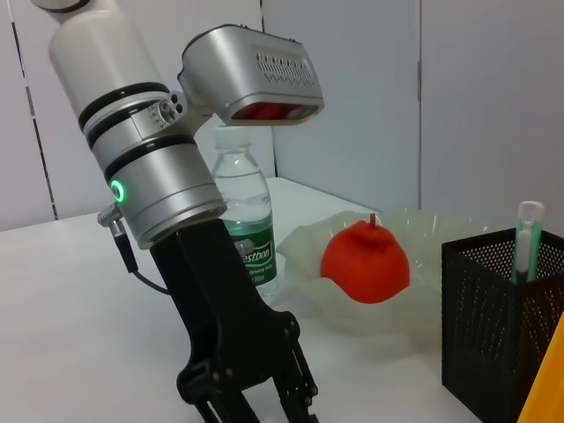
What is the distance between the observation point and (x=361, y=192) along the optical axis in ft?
2.670

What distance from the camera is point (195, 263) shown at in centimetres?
28.1

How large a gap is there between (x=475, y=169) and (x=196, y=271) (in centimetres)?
42.4

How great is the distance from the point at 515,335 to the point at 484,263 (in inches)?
2.86

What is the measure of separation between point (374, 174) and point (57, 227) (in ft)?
1.616

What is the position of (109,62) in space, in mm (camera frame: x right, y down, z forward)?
(-97, -83, 295)

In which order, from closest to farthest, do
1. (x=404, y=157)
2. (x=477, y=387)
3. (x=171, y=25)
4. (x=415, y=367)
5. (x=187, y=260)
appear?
(x=187, y=260) < (x=477, y=387) < (x=415, y=367) < (x=404, y=157) < (x=171, y=25)

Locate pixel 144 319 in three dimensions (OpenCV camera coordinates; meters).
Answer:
(-0.140, 0.104, 0.523)

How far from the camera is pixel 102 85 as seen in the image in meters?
0.292

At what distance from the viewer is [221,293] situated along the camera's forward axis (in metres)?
0.282

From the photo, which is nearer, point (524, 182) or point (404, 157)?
point (524, 182)

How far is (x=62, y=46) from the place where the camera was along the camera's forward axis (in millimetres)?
297

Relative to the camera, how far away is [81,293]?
0.595 m

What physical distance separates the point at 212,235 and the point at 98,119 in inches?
3.51

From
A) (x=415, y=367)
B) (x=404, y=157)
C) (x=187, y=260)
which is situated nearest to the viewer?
(x=187, y=260)

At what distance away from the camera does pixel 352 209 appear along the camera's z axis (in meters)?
0.810

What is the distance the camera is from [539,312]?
0.306 metres

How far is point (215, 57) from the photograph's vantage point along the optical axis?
27.0 centimetres

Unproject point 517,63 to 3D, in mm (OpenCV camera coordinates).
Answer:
(225, -147, 528)

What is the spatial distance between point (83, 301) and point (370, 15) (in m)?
0.500

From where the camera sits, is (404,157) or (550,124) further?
(404,157)

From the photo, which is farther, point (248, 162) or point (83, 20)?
point (248, 162)

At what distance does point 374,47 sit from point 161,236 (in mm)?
516
